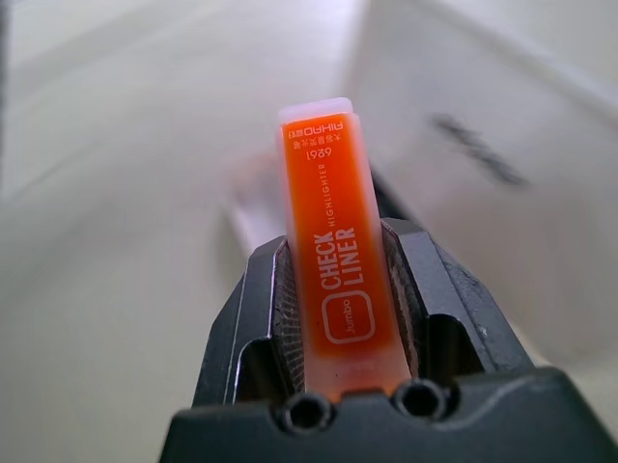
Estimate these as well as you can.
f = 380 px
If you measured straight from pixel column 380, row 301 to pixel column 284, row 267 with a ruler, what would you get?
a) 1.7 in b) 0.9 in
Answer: b)
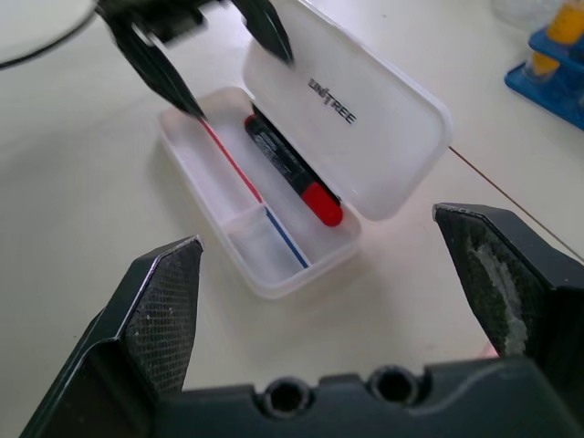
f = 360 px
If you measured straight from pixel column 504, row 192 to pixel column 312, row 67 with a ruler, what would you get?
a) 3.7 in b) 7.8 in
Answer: b)
